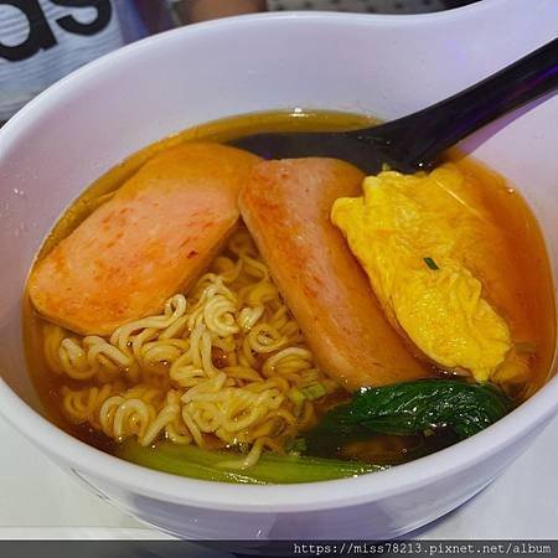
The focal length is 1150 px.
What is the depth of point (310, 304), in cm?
32.1
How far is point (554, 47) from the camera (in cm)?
33.7
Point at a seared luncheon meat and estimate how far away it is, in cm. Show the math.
Pixel: (321, 269)
Edge pixels: (272, 163), (376, 383)
Size in pixels = √((376 − 272)² + (383 − 163)²) = 243 px
Physical size ≈ 7.0 cm
Distance from the camera = focal length × physical size ÷ size in pixels = 1150 × 7.0 ÷ 243 = 33.1 cm
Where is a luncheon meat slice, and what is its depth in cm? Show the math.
Pixel: (143, 239)
Edge pixels: (48, 319), (247, 153)
Size in pixels = √((247 − 48)² + (319 − 153)²) = 259 px
Physical size ≈ 7.7 cm
Distance from the camera = focal length × physical size ÷ size in pixels = 1150 × 7.7 ÷ 259 = 34.2 cm
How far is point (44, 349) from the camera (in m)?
0.327
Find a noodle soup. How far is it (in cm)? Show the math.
Pixel: (270, 357)
Edge pixels: (36, 380), (553, 316)
Size in pixels = √((553 − 36)² + (380 − 316)²) = 521 px
Physical size ≈ 14.7 cm
Distance from the camera = focal length × physical size ÷ size in pixels = 1150 × 14.7 ÷ 521 = 32.4 cm
